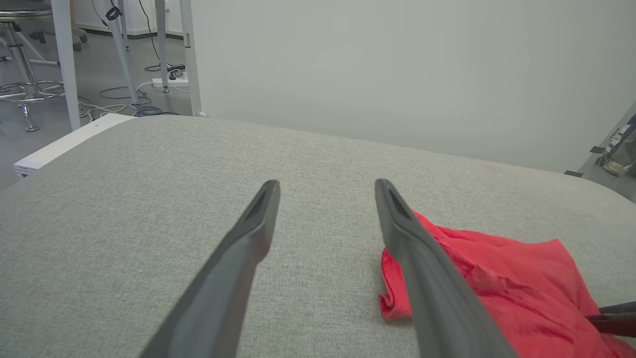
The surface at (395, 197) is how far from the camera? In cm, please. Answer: 9.2 cm.
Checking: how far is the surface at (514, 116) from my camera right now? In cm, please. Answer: 64.5 cm.
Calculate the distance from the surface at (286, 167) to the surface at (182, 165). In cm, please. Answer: 13.9 cm.
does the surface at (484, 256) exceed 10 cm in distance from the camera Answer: Yes.
